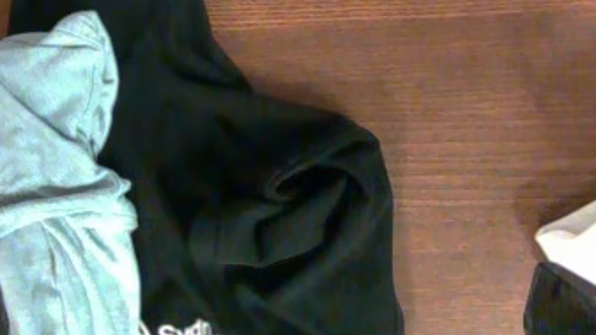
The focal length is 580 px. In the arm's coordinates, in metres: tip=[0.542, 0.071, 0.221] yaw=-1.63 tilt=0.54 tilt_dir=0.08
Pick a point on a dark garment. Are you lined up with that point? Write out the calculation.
Dark garment: at (255, 171)
Where the gripper would land: (299, 193)
Gap right in the image ≈ -0.023 m
Gap up in the image ≈ 0.010 m
Image right, in the arm's axes = (cos(yaw), sin(yaw)) = (cos(-1.63), sin(-1.63)) = (-0.059, -0.998)
Image up, in the arm's axes = (-sin(yaw), cos(yaw)) = (0.998, -0.059)
Move = gap right × image right + gap up × image up = -0.023 × (-0.059, -0.998) + 0.010 × (0.998, -0.059) = (0.011, 0.022) m
New position = tip + move = (0.542, 0.071) + (0.011, 0.022) = (0.553, 0.093) m
Length of the move = √(0.011² + 0.022²) = 0.025 m
Lined up (within 0.02 m)? 0.025 ≥ 0.02, so no
